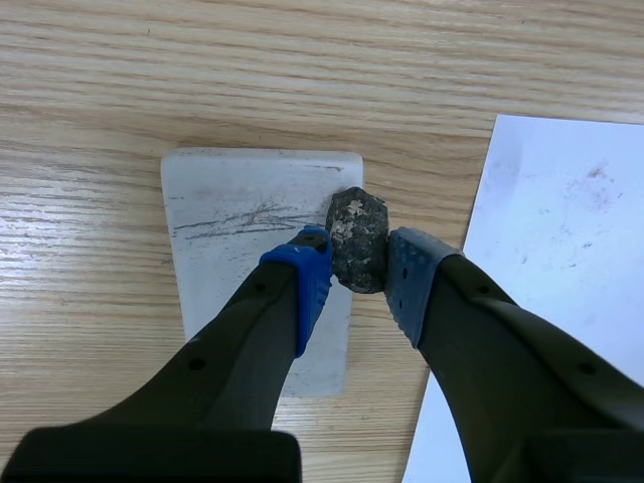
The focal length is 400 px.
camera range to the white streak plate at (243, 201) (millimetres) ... 121
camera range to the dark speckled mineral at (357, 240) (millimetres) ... 138
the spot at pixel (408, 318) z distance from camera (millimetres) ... 130
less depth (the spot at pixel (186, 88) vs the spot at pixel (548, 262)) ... spot at pixel (186, 88)
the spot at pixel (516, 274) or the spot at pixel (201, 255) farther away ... spot at pixel (516, 274)
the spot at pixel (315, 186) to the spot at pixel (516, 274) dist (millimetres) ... 92
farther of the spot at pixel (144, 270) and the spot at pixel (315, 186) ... spot at pixel (144, 270)
